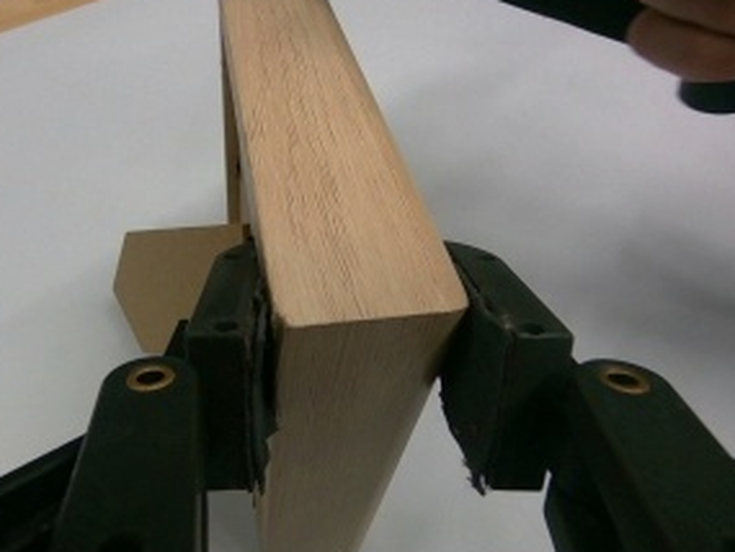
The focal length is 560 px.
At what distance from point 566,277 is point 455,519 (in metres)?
0.129

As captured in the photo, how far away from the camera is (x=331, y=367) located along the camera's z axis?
70mm

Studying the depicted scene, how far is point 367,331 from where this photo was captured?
0.067 meters

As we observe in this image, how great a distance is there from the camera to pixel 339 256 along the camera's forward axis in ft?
0.230

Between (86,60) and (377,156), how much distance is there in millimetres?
319

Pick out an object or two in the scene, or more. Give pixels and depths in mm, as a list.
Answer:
- block (323,179): 79 mm

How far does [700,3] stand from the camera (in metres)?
0.148

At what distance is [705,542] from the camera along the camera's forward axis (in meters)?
0.043

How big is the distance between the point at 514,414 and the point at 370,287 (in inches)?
0.85

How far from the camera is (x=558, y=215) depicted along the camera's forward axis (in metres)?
0.292

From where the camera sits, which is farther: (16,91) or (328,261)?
(16,91)

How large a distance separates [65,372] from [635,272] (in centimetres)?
24.7

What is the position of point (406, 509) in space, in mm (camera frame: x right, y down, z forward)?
(12, 73, 178)

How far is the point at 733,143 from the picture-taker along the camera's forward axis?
0.369 meters

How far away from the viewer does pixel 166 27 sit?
14.45 inches

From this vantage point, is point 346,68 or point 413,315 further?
point 346,68

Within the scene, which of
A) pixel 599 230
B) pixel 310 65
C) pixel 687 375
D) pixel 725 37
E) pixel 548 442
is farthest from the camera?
pixel 599 230

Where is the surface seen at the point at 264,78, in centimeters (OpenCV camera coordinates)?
(-1.8, -3.5, 9.6)
